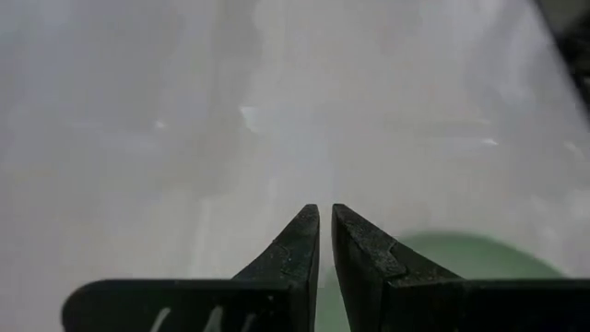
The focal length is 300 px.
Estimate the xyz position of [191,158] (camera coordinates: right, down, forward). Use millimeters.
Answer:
(-73, -7, 205)

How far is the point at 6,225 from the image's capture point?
0.578 ft

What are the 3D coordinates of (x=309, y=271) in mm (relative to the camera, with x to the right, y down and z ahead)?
(2, 21, 62)

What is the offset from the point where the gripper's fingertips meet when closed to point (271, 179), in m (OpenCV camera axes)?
(-0.028, -0.012, 0.094)

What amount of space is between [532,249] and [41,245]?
30.8 centimetres

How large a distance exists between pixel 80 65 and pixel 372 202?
0.24 meters

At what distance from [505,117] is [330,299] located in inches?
8.09

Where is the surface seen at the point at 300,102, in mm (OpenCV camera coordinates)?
(2, -51, 232)

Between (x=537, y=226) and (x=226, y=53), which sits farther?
(x=226, y=53)

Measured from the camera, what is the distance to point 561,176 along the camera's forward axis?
22.5cm

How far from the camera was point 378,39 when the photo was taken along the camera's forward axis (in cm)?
26.9

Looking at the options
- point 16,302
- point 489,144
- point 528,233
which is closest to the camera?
point 16,302

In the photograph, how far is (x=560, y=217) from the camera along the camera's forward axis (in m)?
0.21

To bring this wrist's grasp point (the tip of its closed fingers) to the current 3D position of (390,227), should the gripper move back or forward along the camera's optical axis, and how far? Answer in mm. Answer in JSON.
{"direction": "forward", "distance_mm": 86}

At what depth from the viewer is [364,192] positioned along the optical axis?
205mm

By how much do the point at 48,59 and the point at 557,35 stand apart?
1.493ft

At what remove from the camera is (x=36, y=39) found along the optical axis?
23.6cm

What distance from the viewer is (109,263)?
0.17 meters

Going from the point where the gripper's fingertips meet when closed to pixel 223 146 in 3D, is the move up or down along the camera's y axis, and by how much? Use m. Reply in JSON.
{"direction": "up", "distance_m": 0.035}

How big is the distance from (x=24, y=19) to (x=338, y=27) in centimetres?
26.3

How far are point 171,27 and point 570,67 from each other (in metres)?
0.36

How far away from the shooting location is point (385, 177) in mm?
211

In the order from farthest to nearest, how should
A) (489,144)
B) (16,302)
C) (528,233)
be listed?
(489,144) > (528,233) > (16,302)

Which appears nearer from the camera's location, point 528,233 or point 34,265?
point 34,265

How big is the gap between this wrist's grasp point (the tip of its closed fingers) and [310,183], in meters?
0.10

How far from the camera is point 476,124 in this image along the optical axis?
0.783 ft

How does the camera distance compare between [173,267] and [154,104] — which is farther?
[154,104]
